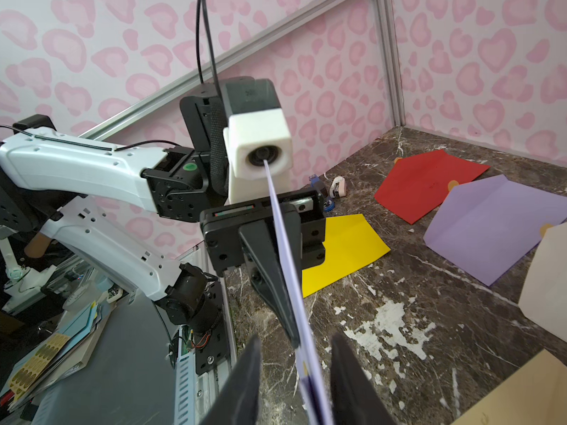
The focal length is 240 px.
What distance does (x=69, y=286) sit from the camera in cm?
102.3

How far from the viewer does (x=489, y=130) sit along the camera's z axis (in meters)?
0.561

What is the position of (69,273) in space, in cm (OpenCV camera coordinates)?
(-89.6, 23.9, 104.1)

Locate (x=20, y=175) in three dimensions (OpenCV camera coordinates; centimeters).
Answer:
(-30.6, -4.1, 29.1)

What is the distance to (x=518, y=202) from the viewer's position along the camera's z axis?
0.419 m

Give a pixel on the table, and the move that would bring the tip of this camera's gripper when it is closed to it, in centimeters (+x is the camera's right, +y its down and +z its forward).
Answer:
(435, 294), offset (24.2, 7.4, 28.0)

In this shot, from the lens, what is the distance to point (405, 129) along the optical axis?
755 millimetres

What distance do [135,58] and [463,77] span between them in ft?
2.553

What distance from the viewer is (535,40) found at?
412 mm

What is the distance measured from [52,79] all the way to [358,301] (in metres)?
0.766

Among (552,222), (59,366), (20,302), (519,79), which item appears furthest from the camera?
(20,302)

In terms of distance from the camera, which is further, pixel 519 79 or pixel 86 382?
pixel 86 382

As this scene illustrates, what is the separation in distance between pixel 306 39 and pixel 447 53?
357 mm

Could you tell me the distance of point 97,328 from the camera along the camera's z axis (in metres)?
0.666

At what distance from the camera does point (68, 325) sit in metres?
0.699

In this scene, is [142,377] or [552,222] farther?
[142,377]

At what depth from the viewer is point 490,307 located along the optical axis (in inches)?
12.99

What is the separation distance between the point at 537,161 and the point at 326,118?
518mm
